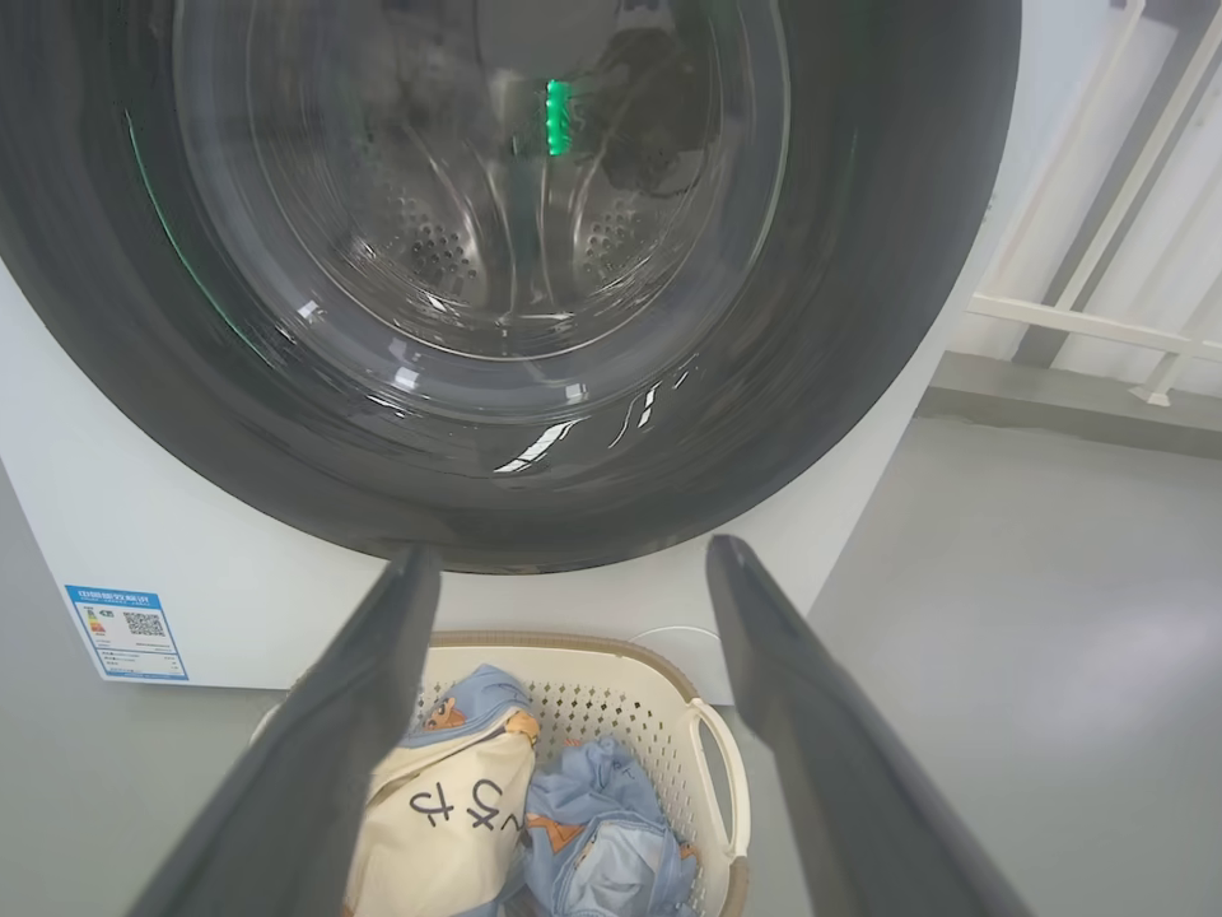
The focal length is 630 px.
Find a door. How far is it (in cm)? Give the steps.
Pixel: (899, 255)
Edge pixels: (21, 287), (951, 287)
Size in pixels = 951 - 21 = 930 px
Actual size ≈ 47.2 cm
Distance from the camera = focal length * actual size / size in pixels = 630 * 47.2 / 930 = 32.0 cm
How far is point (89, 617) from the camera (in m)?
0.47
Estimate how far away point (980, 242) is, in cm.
36.7
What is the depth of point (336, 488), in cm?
37.7
